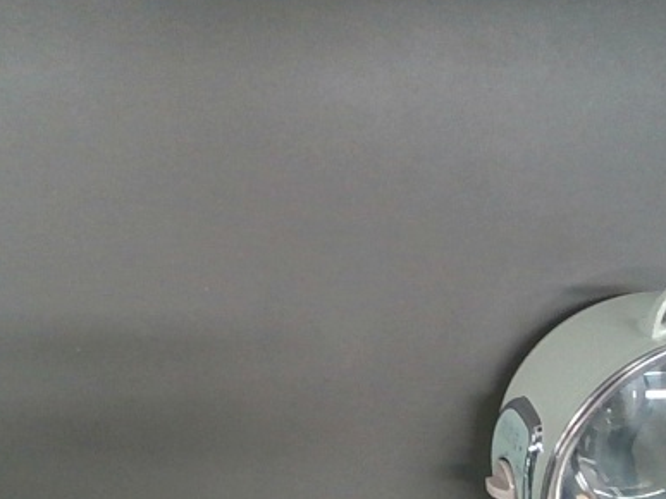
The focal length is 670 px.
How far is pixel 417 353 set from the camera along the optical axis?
0.565 metres

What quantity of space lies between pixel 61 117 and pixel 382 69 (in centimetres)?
25.7

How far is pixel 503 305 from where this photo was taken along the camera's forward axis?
0.561 metres

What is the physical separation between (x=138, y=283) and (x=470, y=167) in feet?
0.942

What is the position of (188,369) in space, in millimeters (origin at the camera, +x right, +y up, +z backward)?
(-124, -103, -561)

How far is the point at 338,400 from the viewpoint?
1.864 feet

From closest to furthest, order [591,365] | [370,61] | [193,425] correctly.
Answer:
[591,365] < [370,61] < [193,425]

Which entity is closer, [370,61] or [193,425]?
[370,61]

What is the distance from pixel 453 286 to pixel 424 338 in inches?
1.96

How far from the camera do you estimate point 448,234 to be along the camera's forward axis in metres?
0.552

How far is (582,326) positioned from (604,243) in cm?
8.3

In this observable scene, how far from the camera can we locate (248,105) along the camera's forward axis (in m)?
0.534

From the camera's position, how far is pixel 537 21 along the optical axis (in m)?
0.533

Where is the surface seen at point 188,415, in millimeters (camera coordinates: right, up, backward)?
(-126, -145, -566)

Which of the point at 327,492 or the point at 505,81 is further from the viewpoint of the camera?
the point at 327,492

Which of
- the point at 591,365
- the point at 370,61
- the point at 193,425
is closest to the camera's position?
the point at 591,365

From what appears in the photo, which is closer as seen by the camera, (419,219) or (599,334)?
(599,334)

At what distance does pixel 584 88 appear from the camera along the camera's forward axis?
0.540 metres

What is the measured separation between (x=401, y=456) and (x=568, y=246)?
0.228 m

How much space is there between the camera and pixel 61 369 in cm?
55.7

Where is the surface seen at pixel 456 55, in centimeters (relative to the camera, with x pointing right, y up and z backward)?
(9.5, 14.8, -53.4)

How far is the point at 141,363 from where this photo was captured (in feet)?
1.833

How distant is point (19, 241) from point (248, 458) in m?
0.268
